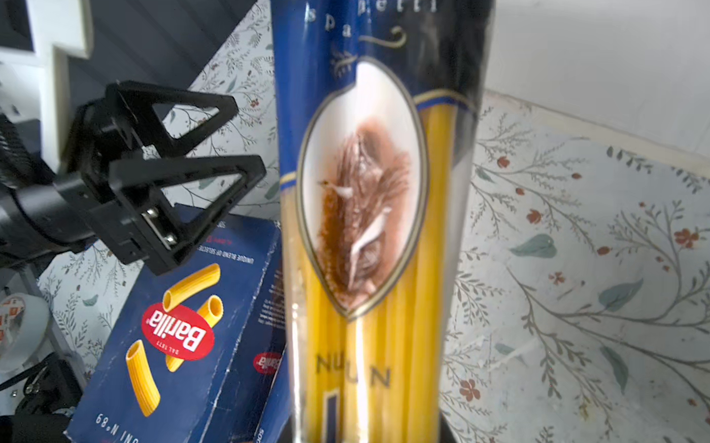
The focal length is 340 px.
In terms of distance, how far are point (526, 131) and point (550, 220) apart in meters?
0.09

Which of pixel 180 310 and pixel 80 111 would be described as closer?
pixel 80 111

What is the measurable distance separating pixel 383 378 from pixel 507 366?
0.730 feet

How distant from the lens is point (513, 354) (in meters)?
0.24

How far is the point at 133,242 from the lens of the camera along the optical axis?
0.21 metres

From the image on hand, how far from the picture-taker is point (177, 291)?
0.978ft

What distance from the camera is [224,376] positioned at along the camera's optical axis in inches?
9.68

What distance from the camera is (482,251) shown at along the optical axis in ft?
0.92

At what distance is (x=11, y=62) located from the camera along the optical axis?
171mm

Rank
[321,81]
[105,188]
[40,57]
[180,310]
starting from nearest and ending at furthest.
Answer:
[321,81] < [40,57] < [105,188] < [180,310]

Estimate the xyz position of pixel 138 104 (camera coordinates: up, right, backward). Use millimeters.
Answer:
(82, -161, -261)

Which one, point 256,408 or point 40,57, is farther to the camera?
point 256,408

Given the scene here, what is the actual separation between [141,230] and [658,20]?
358 millimetres

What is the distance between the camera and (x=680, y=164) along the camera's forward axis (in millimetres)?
199

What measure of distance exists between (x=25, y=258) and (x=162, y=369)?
11.6 centimetres

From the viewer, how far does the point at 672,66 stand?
0.697 ft

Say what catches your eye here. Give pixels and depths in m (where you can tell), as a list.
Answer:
- dark blue spaghetti bag [373,234]
- wide Barilla box [173,366]: 0.271 m

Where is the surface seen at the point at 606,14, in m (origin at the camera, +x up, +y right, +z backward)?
(0.145, 0.188, -0.245)
